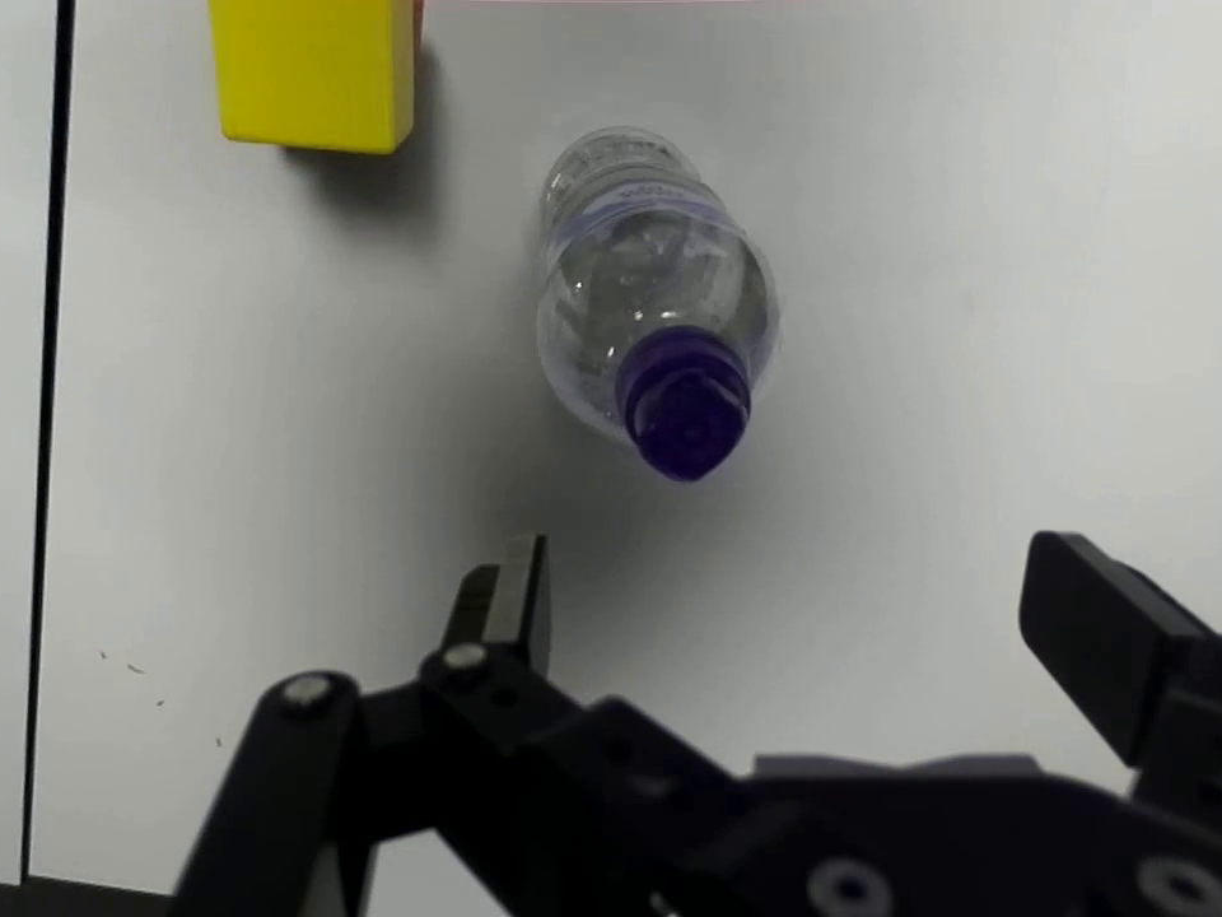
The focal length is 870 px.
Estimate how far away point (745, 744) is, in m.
0.588
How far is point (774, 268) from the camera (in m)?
0.436
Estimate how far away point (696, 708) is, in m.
0.571
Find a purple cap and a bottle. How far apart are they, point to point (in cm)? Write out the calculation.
Purple cap: pixel (681, 377), depth ≈ 19.8 cm
Bottle: pixel (658, 316), depth ≈ 23.0 cm
Difference across the image ≈ 1.9 cm
Depth difference = 23.0 - 19.8 = 3.2 cm
Total distance = sqrt(difference across the image^2 + depth difference^2) = sqrt(1.9^2 + 3.2^2) = 3.7 cm
